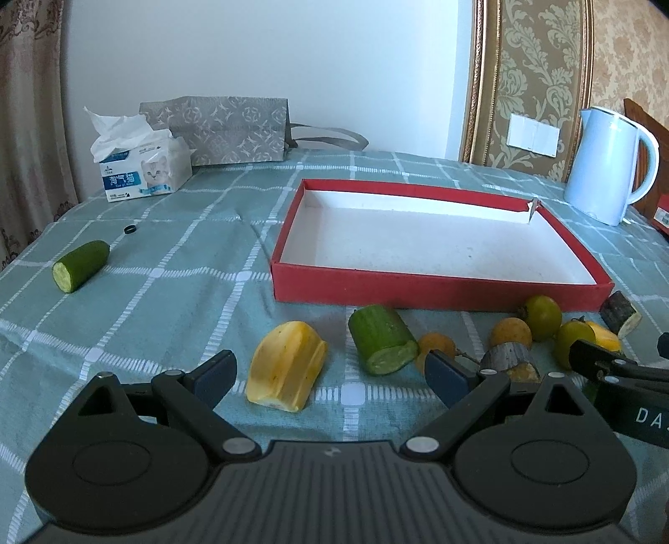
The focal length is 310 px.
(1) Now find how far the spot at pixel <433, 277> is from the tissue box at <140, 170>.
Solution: The tissue box at <140, 170> and the spot at pixel <433, 277> are 420 mm apart.
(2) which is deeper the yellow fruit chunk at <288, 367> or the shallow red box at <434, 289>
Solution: When the yellow fruit chunk at <288, 367> and the shallow red box at <434, 289> are compared by camera distance, the farther is the shallow red box.
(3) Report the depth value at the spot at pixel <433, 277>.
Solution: Measured from the camera, the spot at pixel <433, 277> is 203 mm away.
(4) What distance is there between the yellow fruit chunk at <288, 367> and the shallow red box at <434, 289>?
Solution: A string stretched from the yellow fruit chunk at <288, 367> to the shallow red box at <434, 289> would measure 116 mm.
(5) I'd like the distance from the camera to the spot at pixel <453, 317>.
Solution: Relative to the camera, the spot at pixel <453, 317> sits at a depth of 219 mm.
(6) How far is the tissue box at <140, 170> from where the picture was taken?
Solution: Looking through the camera, the tissue box at <140, 170> is about 378 mm away.
